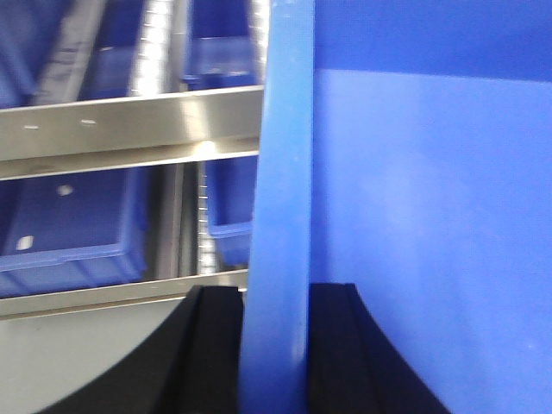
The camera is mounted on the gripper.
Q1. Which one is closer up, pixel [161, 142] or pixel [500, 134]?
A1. Pixel [500, 134].

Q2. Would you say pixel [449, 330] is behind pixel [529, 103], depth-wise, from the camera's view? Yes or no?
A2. No.

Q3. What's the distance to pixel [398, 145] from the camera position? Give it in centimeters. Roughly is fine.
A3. 30 cm.

